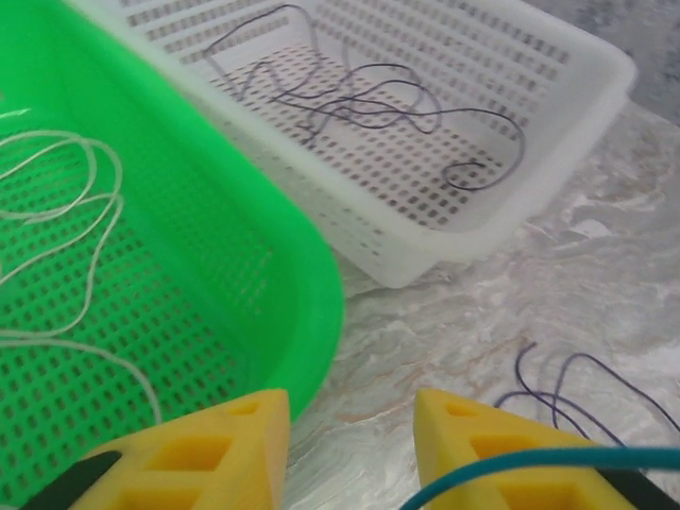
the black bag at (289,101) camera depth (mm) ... not in view
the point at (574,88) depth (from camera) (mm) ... 316
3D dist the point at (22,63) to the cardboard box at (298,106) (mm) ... no cardboard box in view
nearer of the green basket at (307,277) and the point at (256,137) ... green basket at (307,277)
